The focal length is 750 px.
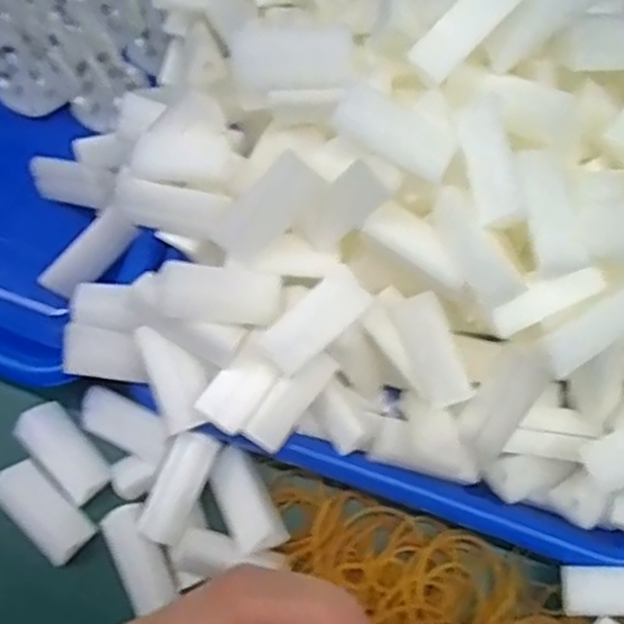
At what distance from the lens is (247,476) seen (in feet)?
1.04

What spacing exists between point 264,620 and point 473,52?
0.21 m

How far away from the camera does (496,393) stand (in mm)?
284

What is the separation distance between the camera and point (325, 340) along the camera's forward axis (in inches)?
11.25

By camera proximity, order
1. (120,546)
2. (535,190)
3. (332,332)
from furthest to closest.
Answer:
(120,546) > (332,332) > (535,190)

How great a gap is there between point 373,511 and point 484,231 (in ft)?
0.45

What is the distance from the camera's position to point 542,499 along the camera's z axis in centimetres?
30.7

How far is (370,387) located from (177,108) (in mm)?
141

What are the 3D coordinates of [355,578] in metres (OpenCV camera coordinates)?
(0.018, 0.111, 0.309)

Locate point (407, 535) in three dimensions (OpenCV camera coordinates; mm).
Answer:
(42, 98, 324)

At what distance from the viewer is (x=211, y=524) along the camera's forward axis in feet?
1.07

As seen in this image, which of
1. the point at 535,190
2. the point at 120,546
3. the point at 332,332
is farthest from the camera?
the point at 120,546

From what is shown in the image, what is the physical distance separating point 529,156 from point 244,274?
0.12m

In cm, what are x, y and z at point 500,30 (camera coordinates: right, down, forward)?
(6.9, -10.3, 27.1)

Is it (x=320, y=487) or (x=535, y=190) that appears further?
(x=320, y=487)

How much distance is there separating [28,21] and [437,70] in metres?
0.22

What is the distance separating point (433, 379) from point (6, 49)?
263 millimetres

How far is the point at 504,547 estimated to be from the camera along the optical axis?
325 mm

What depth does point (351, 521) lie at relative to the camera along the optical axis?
0.32 meters

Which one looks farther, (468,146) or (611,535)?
(611,535)

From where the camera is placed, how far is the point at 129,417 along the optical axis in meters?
0.34

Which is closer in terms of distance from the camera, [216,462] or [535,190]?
[535,190]

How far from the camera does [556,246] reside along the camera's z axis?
25.6cm
